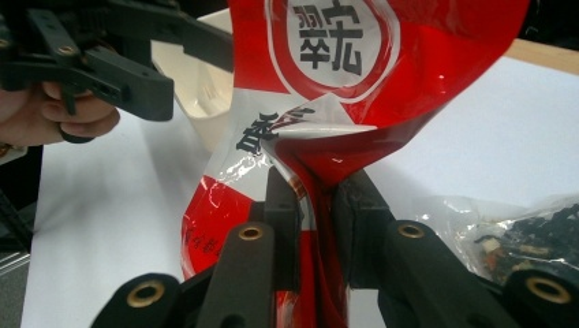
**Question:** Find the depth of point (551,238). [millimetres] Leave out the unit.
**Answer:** 156

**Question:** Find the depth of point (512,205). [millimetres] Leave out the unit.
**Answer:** 200

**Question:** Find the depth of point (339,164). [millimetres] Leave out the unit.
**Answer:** 87

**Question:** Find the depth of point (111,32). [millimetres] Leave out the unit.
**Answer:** 189

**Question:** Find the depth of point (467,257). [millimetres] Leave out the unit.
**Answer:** 179

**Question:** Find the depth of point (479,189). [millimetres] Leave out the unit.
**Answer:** 214

